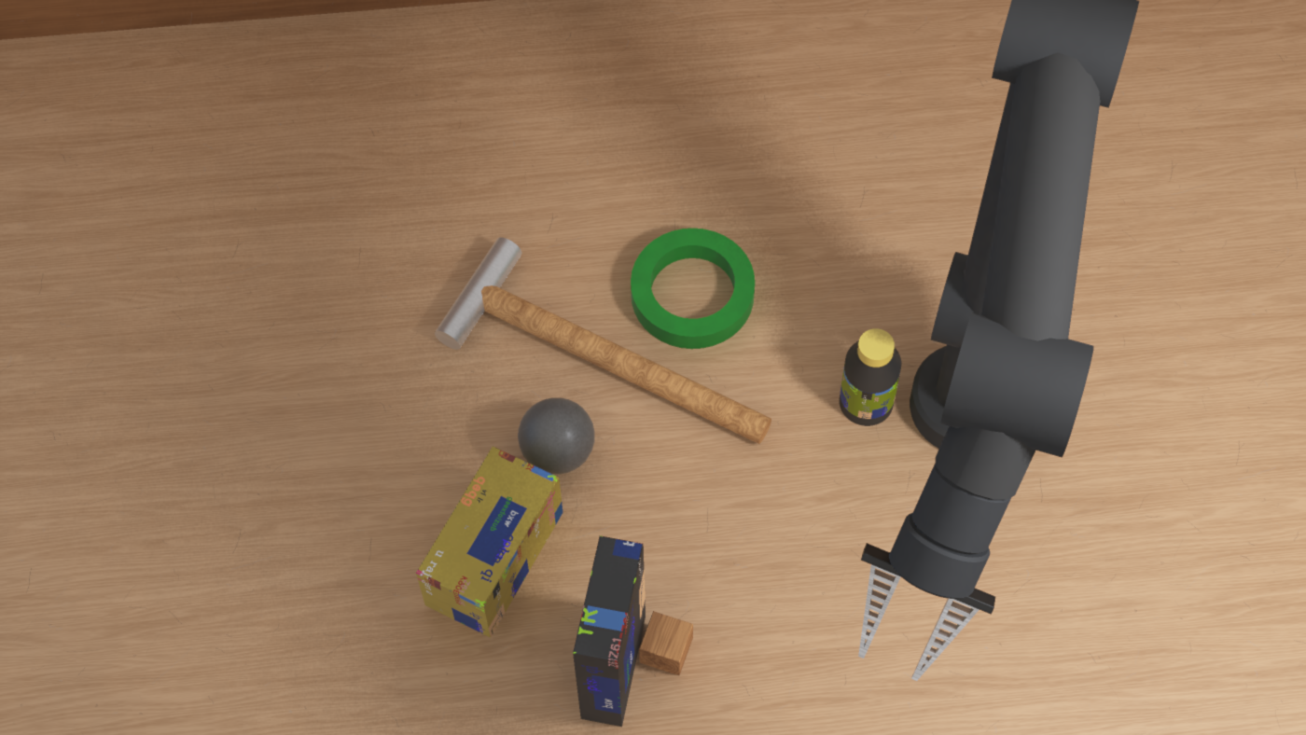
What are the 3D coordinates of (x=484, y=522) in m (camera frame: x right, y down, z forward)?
(-0.139, 0.129, 1.802)

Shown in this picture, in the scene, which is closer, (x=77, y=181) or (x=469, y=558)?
(x=469, y=558)

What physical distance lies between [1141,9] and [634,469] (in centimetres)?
69.5

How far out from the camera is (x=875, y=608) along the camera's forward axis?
1.477m

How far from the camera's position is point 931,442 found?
190.9cm

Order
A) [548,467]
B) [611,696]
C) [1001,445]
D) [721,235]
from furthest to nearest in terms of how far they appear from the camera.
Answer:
1. [721,235]
2. [548,467]
3. [611,696]
4. [1001,445]

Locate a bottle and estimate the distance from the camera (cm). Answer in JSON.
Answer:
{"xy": [870, 379], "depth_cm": 185.1}

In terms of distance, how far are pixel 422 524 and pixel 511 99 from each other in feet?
1.461

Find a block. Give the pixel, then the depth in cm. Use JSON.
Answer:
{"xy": [666, 643], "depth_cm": 179.6}

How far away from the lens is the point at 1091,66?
1435 mm

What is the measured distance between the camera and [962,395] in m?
1.381

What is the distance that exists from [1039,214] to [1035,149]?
0.046 m

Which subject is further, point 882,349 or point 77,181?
point 77,181

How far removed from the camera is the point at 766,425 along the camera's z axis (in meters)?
1.901

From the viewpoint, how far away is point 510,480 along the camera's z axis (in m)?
1.820

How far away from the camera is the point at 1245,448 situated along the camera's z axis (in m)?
1.911

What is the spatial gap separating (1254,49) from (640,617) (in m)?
0.842

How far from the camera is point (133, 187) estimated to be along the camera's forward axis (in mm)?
2043

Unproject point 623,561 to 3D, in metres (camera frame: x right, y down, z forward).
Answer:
(-0.023, 0.151, 1.692)
